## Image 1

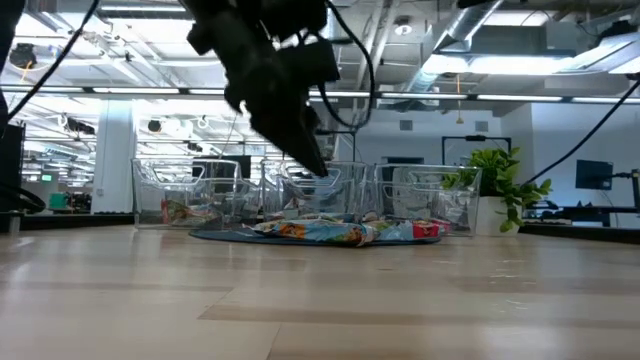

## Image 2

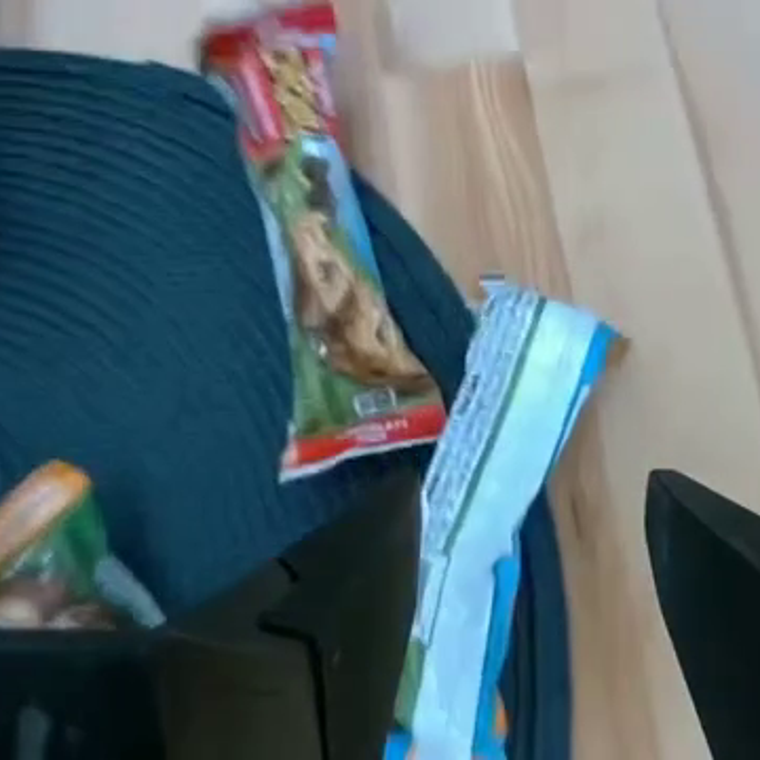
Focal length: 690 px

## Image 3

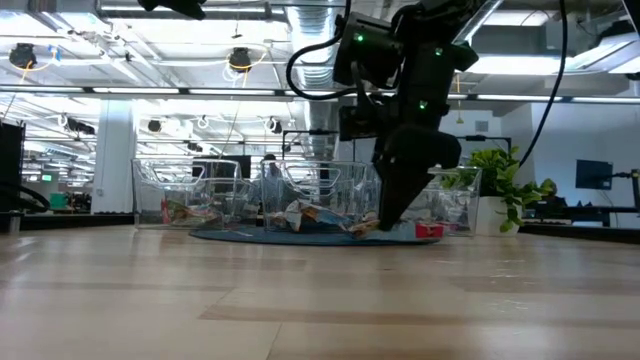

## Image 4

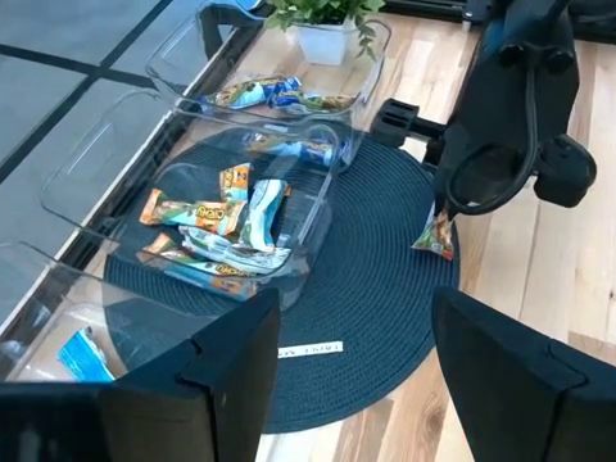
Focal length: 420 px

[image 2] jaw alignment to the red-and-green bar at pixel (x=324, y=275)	left by 1.9 inches, then up by 0.9 inches
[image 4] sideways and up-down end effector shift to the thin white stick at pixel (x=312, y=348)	left by 0.8 inches, then down by 7.0 inches
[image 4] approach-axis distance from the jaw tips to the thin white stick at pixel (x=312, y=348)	9.2 inches
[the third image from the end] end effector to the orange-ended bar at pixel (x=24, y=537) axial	1.6 inches
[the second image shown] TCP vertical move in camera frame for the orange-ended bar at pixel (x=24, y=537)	down
